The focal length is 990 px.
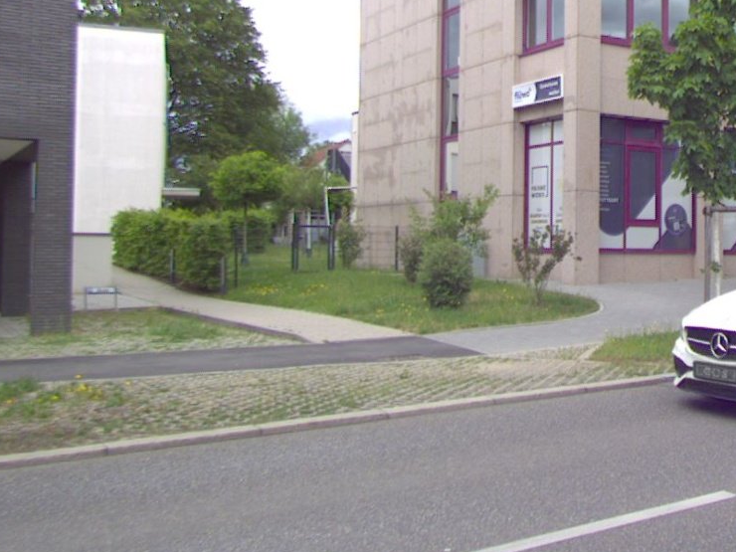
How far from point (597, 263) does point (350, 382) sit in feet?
40.6

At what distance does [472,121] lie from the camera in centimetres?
2501

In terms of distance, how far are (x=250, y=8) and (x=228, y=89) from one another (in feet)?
15.8

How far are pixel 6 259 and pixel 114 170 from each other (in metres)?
20.4

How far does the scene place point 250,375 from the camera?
10.6 meters

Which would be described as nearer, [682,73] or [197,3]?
[682,73]

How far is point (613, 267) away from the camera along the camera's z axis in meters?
21.6

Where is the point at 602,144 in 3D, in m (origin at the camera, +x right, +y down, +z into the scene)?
(5.19, -2.82, 21.45)

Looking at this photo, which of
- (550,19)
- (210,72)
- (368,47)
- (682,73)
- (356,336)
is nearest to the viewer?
(682,73)

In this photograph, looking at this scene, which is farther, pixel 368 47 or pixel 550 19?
pixel 368 47

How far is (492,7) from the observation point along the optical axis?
23992 mm

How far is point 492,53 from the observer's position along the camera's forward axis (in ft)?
79.0

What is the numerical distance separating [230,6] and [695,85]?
50527 mm

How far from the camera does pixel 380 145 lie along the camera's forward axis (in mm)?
30203

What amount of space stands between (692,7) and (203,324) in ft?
33.3

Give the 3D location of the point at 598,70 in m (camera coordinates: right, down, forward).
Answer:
(4.94, -4.29, 20.80)

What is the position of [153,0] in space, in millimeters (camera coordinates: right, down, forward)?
(-11800, -15057, 58883)

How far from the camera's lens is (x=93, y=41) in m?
41.0

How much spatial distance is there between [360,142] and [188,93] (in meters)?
26.5

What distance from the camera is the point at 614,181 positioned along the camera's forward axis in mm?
21578

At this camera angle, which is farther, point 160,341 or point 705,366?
point 160,341

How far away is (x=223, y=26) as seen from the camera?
5751cm

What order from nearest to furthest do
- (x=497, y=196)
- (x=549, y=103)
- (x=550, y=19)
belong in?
(x=549, y=103)
(x=497, y=196)
(x=550, y=19)
